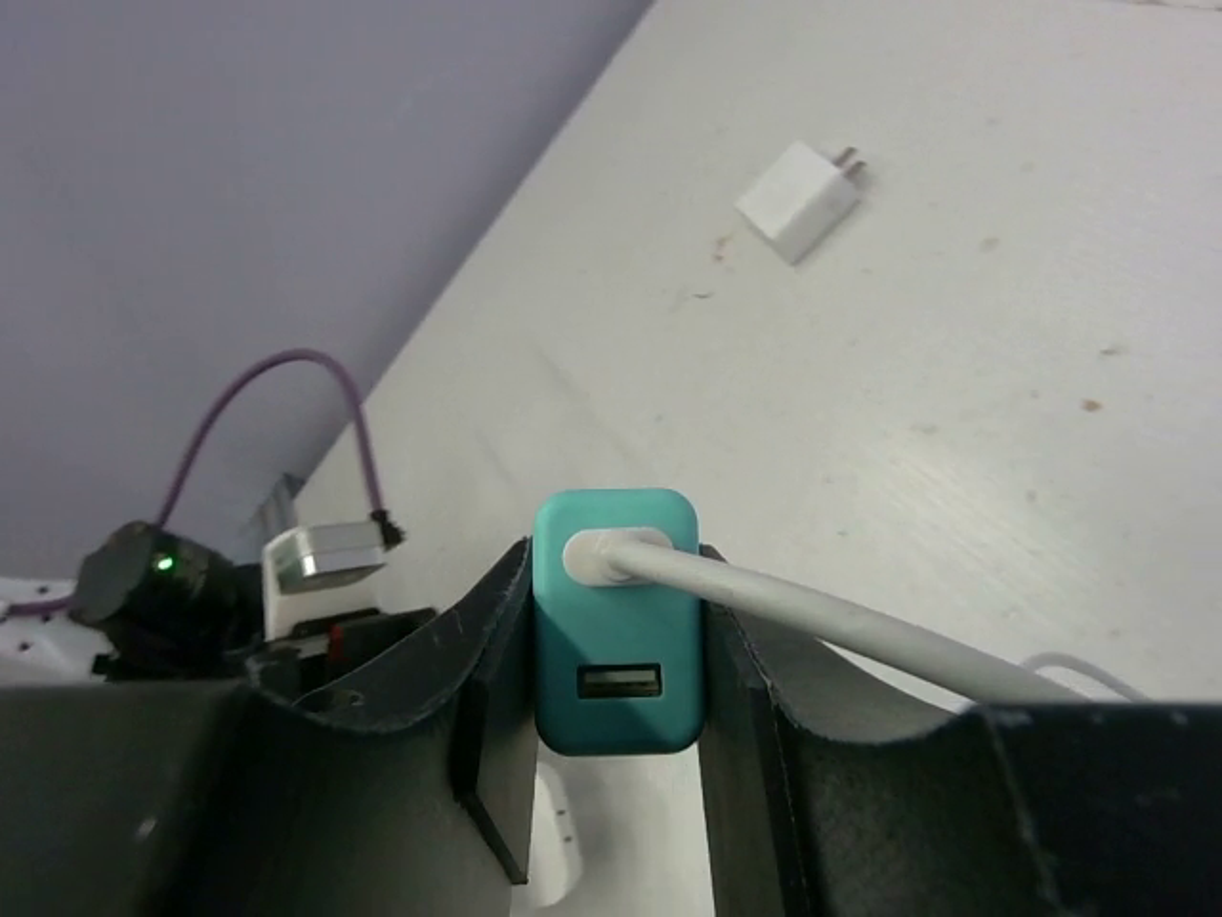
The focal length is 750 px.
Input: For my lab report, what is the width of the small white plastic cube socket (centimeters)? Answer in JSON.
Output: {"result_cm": 7.3}
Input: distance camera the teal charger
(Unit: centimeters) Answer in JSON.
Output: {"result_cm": 10.8}
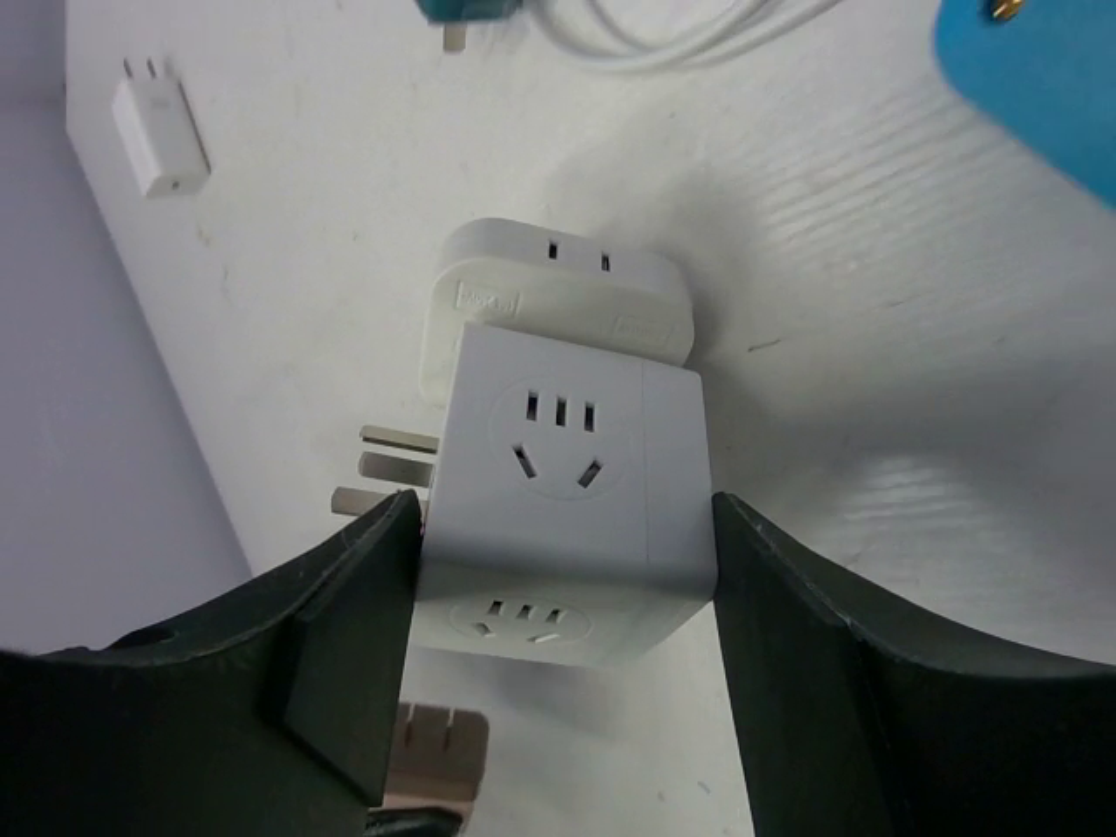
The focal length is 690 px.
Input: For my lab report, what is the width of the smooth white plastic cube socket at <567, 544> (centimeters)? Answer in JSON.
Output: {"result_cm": 5.5}
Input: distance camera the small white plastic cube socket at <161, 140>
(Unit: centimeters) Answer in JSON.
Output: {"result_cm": 39.6}
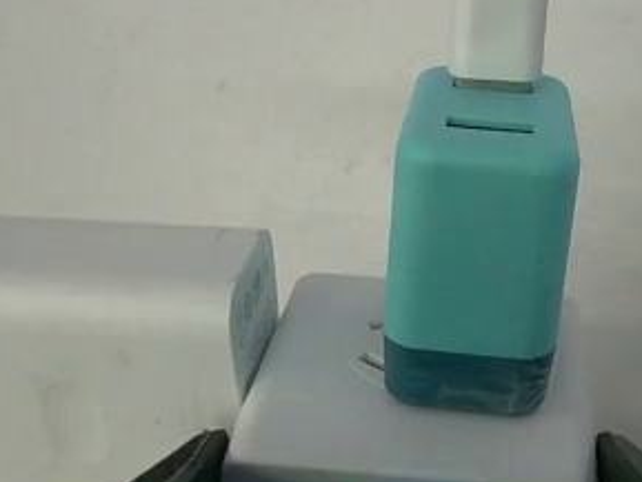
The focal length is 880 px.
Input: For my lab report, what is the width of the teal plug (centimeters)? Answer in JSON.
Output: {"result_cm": 2.5}
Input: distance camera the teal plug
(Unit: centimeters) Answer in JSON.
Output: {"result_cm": 11.8}
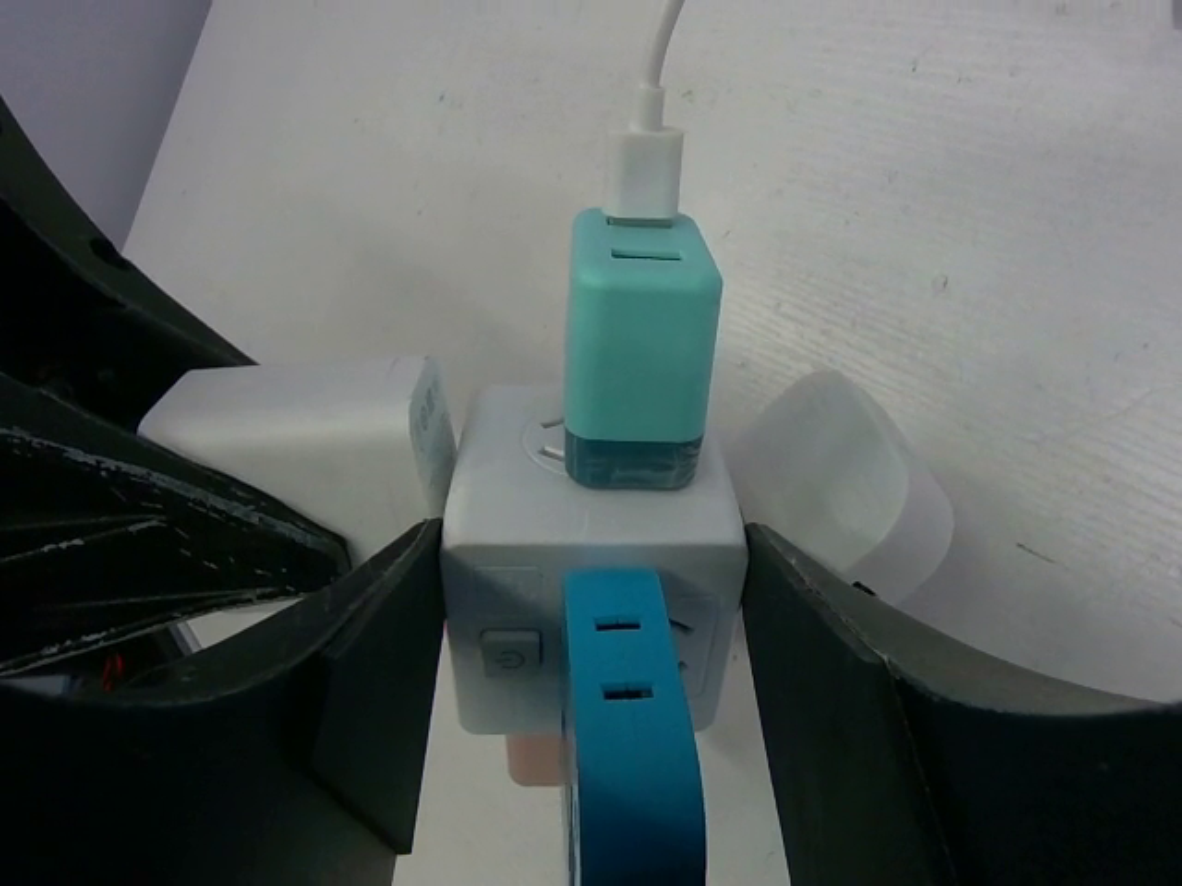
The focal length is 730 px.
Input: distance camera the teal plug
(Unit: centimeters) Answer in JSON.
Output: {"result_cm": 11.7}
